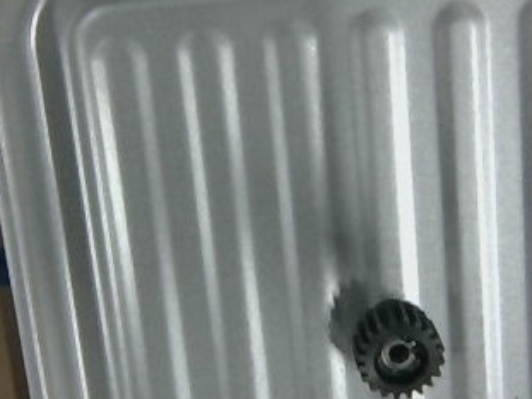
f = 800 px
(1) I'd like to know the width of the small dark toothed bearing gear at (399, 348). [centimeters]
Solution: 2.0
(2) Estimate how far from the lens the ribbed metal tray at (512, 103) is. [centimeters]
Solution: 19.3
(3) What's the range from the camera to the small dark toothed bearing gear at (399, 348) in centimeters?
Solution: 19.8
